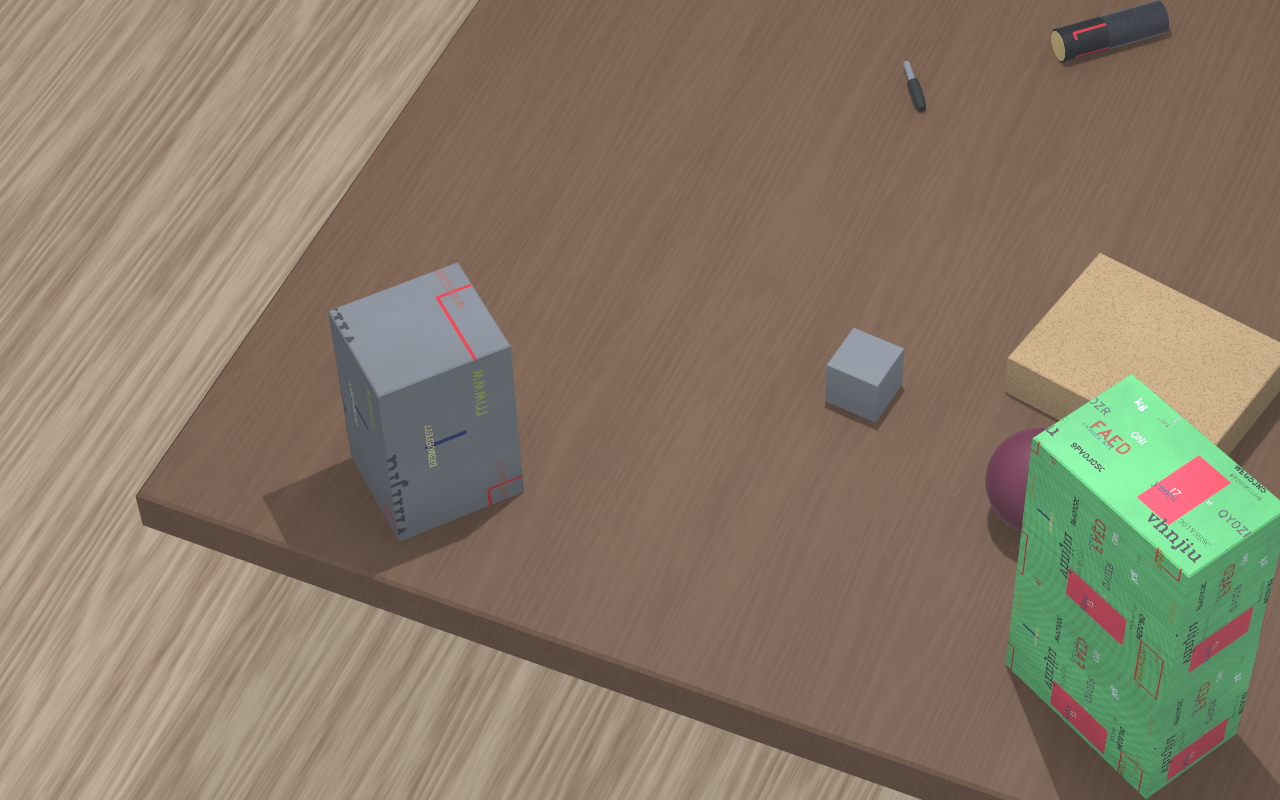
<question>Depth reading at the surface at (633, 754)?</question>
<answer>Around 240 centimeters.</answer>
<question>Estimate how far the box located at (1141, 583) lies from the battery located at (1109, 31) in the physical scene.</question>
<answer>Around 53 centimeters.</answer>
<question>How far off is the block located at (864, 374) from whoever took this picture?</question>
<answer>Around 160 centimeters.</answer>
<question>How far is the surface at (134, 522) away from the surface at (633, 754)?</question>
<answer>Around 50 centimeters.</answer>
